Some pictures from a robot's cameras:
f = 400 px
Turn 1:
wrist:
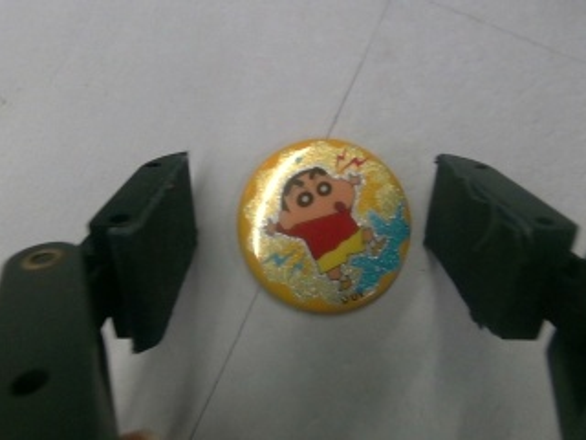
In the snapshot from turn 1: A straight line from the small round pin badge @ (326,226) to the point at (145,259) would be 0.045 m long.
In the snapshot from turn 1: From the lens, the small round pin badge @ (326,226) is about 0.099 m away.
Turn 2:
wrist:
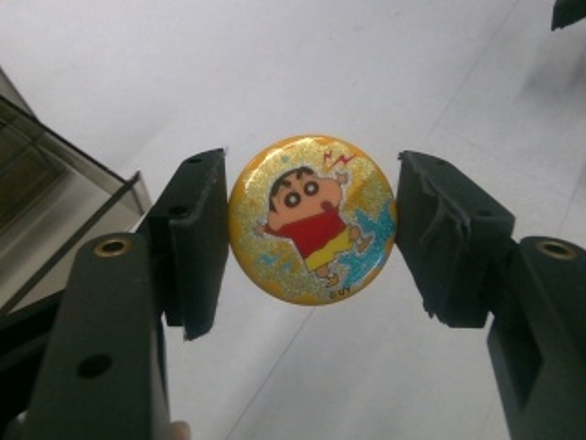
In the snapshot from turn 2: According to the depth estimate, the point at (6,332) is 0.066 m from the camera.
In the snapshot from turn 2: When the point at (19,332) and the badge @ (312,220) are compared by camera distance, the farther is the badge @ (312,220).
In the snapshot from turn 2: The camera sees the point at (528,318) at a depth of 0.066 m.
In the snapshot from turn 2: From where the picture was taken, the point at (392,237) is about 0.096 m away.
